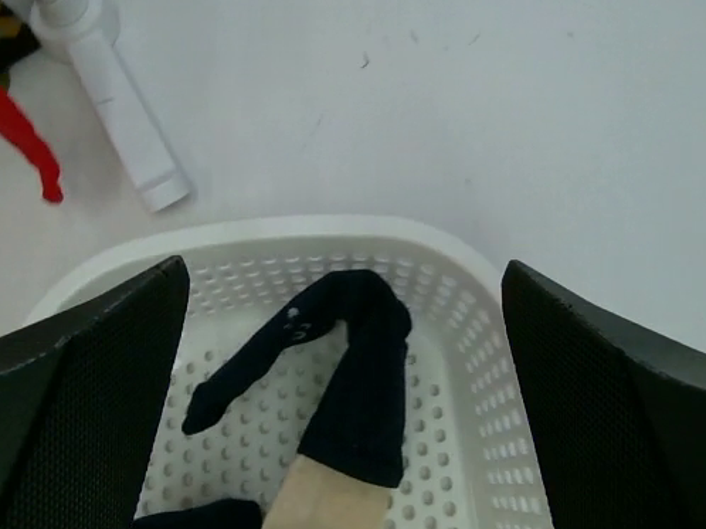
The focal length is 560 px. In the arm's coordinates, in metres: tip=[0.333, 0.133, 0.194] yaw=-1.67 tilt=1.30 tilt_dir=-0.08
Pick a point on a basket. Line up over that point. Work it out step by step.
Basket: pixel (469, 494)
Going straight down, the gripper lands at: (363, 353)
Gap right in the picture ≈ 0.052 m
Gap up in the picture ≈ -0.062 m
Picture right, in the arm's axes = (cos(yaw), sin(yaw)) = (cos(-1.67), sin(-1.67)) = (-0.099, -0.995)
Picture up, in the arm's axes = (-sin(yaw), cos(yaw)) = (0.995, -0.099)
Move = gap right × picture right + gap up × picture up = 0.052 × (-0.099, -0.995) + (-0.062) × (0.995, -0.099) = (-0.067, -0.046) m
New position = tip + move = (0.333, 0.133) + (-0.067, -0.046) = (0.266, 0.087) m
Distance to move = √((-0.067)² + (-0.046)²) = 0.081 m
Lined up already (within 0.02 m)? 0.081 ≥ 0.02, so no
